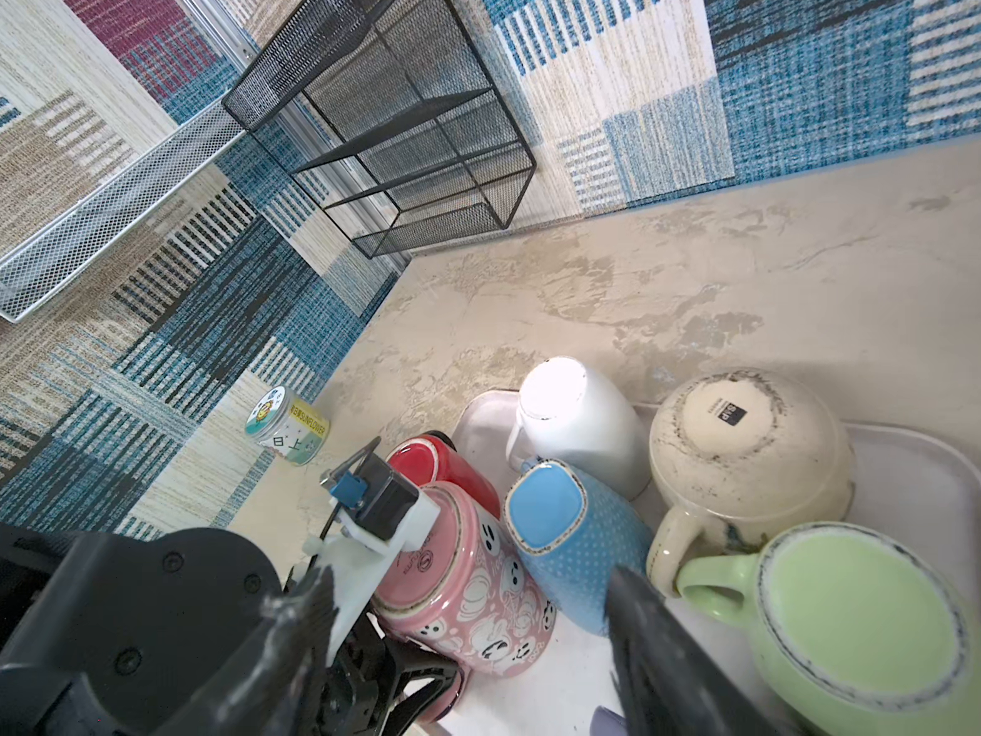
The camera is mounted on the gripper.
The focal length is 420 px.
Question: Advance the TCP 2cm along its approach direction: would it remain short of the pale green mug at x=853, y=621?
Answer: Yep.

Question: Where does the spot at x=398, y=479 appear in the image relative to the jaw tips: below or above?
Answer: Above.

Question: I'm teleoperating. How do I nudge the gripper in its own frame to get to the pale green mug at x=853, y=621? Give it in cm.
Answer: Right by 13.7cm, down by 5.9cm, forward by 3.4cm.

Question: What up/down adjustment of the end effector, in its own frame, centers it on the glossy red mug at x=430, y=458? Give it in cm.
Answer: Down by 13.3cm.

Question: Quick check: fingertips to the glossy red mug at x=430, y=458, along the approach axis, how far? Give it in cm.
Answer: 20.9cm.

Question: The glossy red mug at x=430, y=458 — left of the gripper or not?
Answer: Yep.

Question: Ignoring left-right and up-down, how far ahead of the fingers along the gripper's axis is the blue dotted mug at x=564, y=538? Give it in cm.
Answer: 10.1cm.

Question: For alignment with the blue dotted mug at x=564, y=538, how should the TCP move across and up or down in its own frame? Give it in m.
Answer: Right by 0.049m, down by 0.096m.

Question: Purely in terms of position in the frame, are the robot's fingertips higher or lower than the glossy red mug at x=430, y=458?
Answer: Lower.

